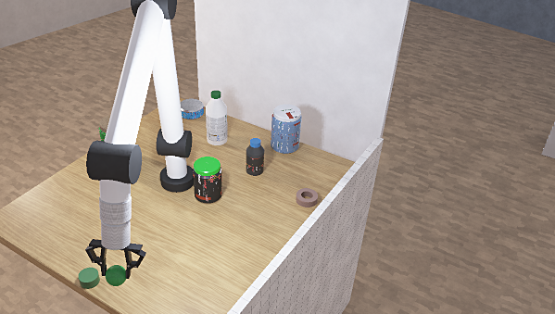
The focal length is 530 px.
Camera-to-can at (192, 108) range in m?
1.74 m

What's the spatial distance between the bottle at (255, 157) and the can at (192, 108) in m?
0.37 m

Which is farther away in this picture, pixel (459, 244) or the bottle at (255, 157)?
pixel (459, 244)

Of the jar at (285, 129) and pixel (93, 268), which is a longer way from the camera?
the jar at (285, 129)

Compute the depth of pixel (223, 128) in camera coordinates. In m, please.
1.62 m

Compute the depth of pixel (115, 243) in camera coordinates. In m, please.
0.99 m

